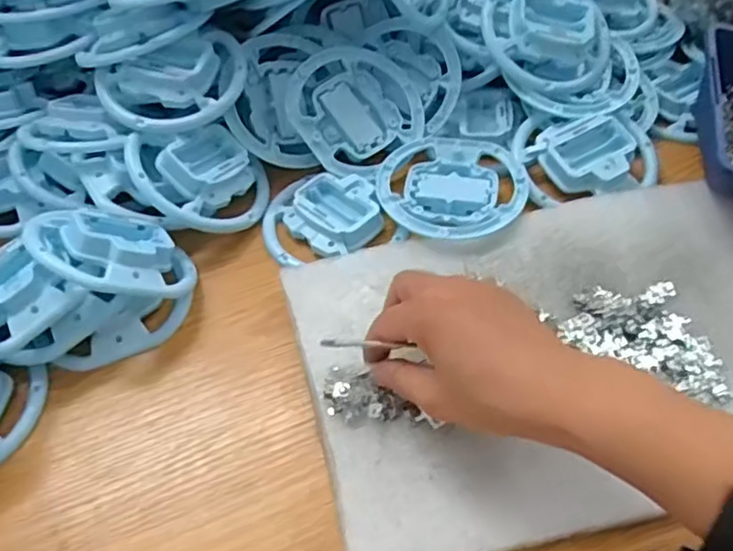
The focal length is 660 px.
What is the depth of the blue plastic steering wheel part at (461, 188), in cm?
48.2
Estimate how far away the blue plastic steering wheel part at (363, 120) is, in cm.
50.9
